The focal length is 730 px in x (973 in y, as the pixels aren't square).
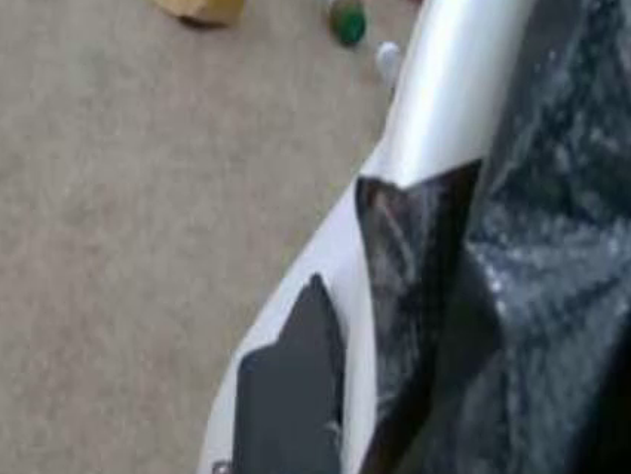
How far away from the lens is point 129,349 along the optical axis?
57.7 centimetres

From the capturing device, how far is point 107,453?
1.659 feet

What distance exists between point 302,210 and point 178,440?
284mm

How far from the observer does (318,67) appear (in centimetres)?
98.6

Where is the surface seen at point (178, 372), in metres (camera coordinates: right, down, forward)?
(-0.110, 0.082, 0.574)

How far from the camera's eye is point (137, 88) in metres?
0.84

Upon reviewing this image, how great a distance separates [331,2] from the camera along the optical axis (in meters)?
1.06

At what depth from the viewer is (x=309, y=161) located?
0.83 m

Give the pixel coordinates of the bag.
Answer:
[532,250]

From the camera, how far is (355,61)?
1028mm

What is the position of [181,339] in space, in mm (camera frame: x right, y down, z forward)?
(-113, 65, 600)

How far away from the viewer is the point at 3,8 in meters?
0.88
